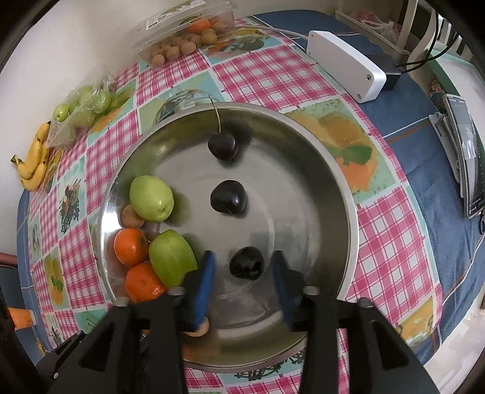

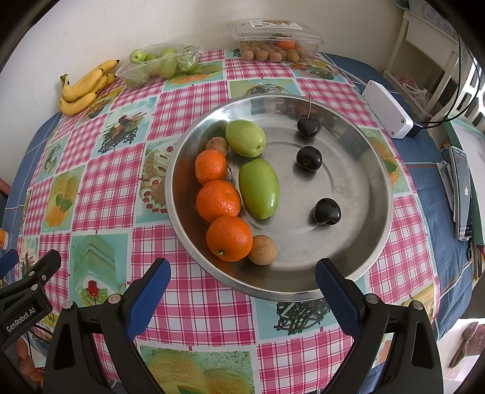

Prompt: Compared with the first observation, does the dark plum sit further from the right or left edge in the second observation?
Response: left

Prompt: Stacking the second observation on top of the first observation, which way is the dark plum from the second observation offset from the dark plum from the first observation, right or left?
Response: right

